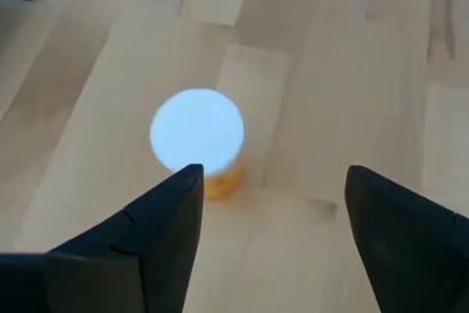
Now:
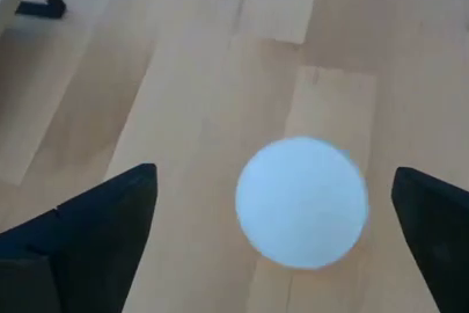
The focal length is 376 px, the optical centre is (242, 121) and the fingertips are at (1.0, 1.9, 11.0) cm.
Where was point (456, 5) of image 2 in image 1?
out of view
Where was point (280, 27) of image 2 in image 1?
[217, 12]
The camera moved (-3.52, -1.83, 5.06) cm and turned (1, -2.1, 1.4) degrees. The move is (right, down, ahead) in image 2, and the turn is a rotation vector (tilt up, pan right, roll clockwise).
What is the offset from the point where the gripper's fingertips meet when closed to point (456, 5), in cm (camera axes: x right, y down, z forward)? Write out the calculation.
Same point in image 1: out of view, so can't triangulate
Depth: about 23.4 cm
Right of the camera: about 13.5 cm
Down from the camera: about -7.3 cm
Offset = (right, down, depth) - fingertips = (13.5, -7.3, 23.4) - (1.0, 1.9, 11.0) = (12.5, -9.2, 12.4) cm
If I closed now, would that point be between the fingertips? no
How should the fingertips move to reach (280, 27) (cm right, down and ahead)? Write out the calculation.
Same point in image 1: (217, 12)
Lens distortion: small
With the camera's turn undone = (217, 12) rotated by (-1, 2.1, -1.4) degrees = (228, 20)
Shift in x = 228 - 280 = -52 px
Pixels from centre = 228 - 242 = -14 px
Depth = (focal length * move right - pixels from centre * move ahead) / shift = (376 * (-3.52) - (-14) * 5.06) / (-52) = (-1323.52 - (-70.84)) / (-52) = -1252.68 / (-52) = 24.1 cm
Right of the camera = (x - centre x) * depth / focal length = (280 - 242) * 24.1 / 376 = 2.4 cm
Down from the camera = (y - centre y) * depth / focal length = (27 - 121) * 24.1 / 376 = -6.0 cm
Offset = (right, down, depth) - fingertips = (2.4, -6.0, 24.1) - (1.0, 1.9, 11.0) = (1.4, -7.9, 13.1) cm
If I closed now, would that point be between the fingertips? no
